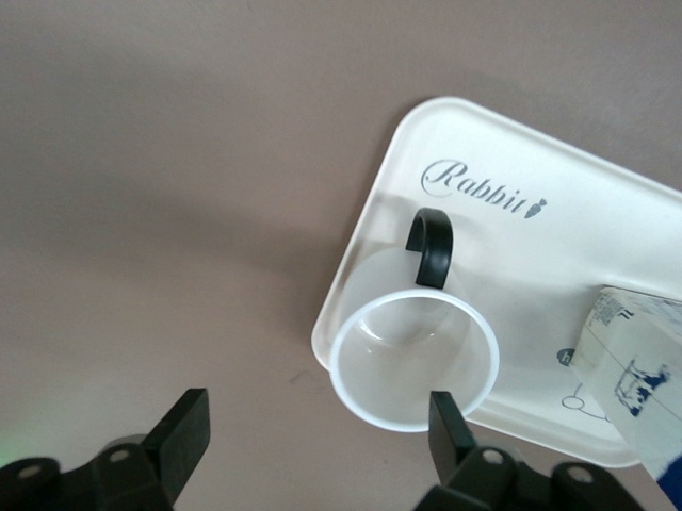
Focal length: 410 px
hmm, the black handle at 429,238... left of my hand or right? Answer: Right
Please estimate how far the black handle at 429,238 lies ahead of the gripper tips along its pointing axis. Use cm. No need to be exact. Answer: Around 7 cm
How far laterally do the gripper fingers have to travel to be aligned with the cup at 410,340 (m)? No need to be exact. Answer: 0.06 m right
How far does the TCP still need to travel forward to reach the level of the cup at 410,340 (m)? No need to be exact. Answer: Around 0.16 m
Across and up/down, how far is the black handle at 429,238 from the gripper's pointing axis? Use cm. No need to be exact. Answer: 6 cm right and 7 cm up
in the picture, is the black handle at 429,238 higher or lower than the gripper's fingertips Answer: Higher
